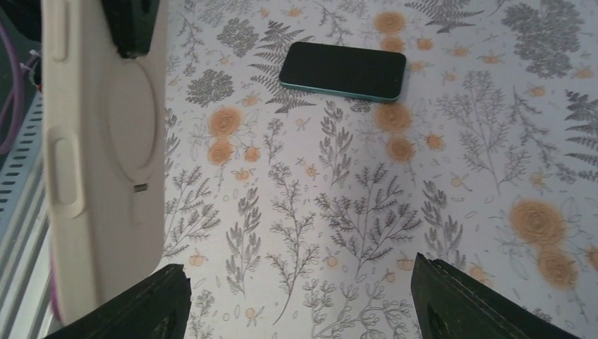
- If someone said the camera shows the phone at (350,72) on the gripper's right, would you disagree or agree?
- Agree.
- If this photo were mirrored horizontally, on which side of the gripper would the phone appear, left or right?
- Left.
